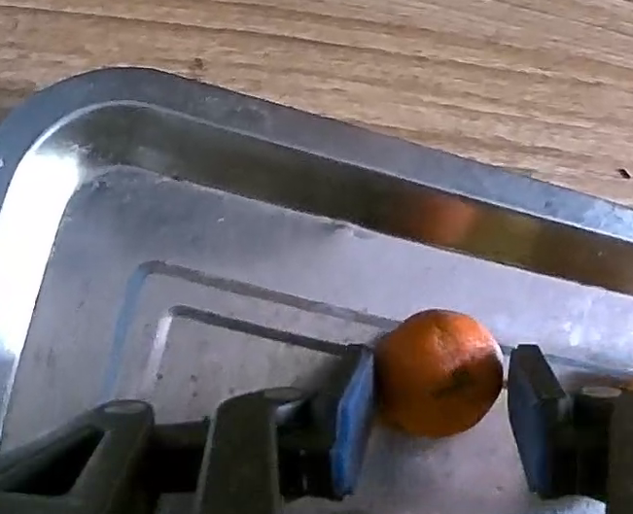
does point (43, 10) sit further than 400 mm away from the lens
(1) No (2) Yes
(1)
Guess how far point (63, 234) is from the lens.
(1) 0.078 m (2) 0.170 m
(2)
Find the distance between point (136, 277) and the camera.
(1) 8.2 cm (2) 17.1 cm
(2)
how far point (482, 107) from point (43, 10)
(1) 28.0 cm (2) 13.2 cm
(2)
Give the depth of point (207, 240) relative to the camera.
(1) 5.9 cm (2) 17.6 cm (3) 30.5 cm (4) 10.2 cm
(2)
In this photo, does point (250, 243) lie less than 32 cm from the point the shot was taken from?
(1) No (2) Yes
(2)
